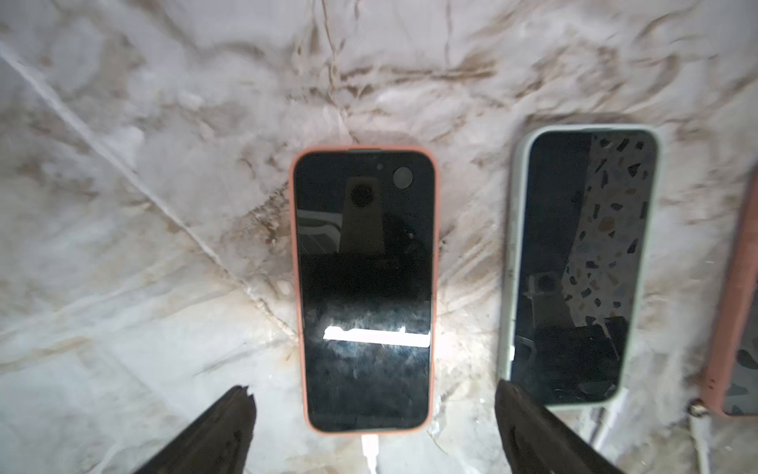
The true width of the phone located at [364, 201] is 7 centimeters.
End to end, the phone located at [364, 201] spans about 14 centimeters.
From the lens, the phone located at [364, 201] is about 13 centimeters away.
